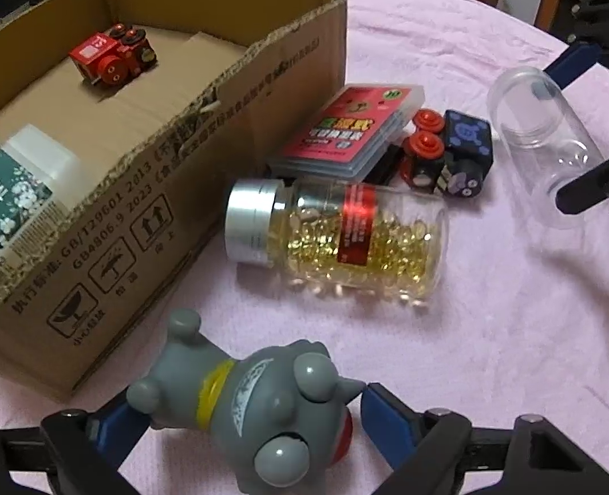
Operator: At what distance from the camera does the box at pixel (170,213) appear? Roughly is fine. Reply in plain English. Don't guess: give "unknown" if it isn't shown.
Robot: The box at pixel (170,213) sits about 7 in away.
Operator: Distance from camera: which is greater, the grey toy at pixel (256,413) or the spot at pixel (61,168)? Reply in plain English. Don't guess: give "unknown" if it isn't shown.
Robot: Probably the spot at pixel (61,168).
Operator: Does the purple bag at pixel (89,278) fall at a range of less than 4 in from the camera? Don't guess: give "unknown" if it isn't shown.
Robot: unknown
